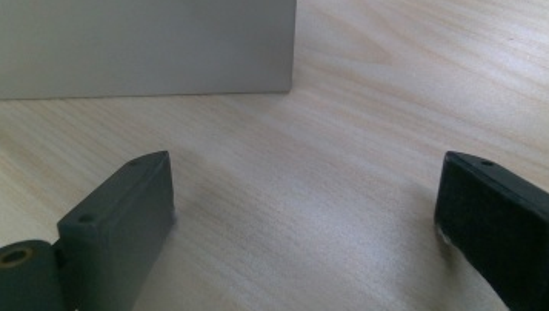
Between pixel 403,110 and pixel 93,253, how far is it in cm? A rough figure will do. 11 centimetres.
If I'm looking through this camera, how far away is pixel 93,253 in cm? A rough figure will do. 6 centimetres.
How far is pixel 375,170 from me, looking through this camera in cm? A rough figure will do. 11 centimetres.
